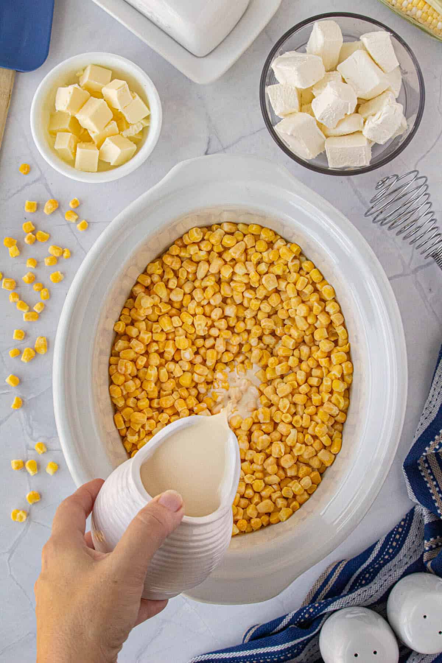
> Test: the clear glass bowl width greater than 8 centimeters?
Yes
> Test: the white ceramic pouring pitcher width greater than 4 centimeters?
Yes
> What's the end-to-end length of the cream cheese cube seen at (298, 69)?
4 centimeters
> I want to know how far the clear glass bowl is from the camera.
69 centimeters
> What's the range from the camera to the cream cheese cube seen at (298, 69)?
64 centimeters
